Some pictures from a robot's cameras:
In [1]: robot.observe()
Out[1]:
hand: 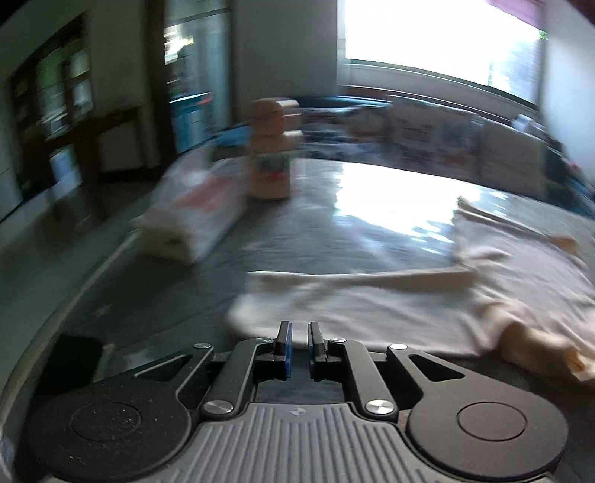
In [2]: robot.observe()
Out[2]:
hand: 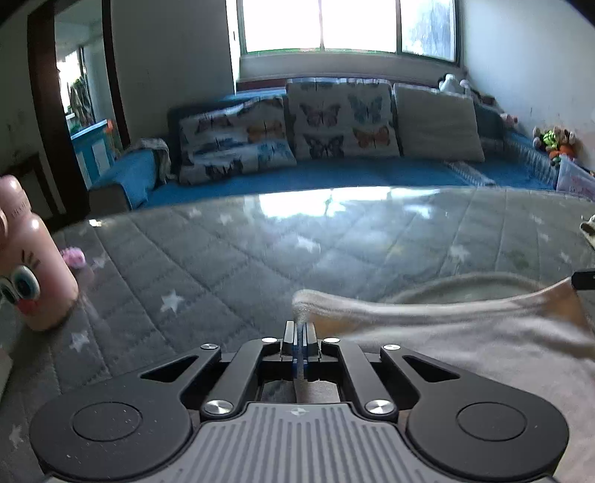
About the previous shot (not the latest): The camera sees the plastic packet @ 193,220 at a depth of 272 mm.
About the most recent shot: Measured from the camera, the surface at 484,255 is 253 mm away.
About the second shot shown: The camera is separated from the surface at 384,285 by 228 mm.
